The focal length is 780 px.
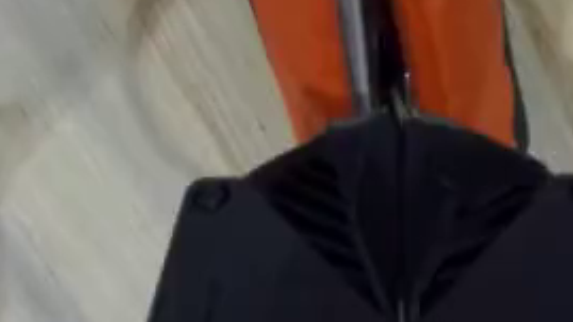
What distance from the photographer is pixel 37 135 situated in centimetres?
34.2

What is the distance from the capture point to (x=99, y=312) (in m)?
0.371

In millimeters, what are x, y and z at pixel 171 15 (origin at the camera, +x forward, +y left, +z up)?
(315, 45, 58)

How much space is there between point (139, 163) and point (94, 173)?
20 millimetres

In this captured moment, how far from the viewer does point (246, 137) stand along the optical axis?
1.085 ft

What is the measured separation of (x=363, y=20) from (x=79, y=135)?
164 millimetres

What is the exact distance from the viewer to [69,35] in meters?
0.323

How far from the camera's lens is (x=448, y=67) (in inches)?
8.48

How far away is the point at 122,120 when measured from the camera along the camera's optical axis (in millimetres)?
335

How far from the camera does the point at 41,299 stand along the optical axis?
0.372m

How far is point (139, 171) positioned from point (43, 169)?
0.040 m

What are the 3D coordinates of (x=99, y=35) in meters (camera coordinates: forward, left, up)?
(0.322, 0.074, 0.051)

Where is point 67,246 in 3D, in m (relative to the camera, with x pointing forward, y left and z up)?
(0.360, 0.093, -0.036)

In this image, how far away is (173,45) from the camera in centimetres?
32.0

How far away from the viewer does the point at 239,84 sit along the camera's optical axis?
0.322 meters

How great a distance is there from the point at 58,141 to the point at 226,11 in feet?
0.300

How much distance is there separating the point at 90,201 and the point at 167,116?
5.3 centimetres
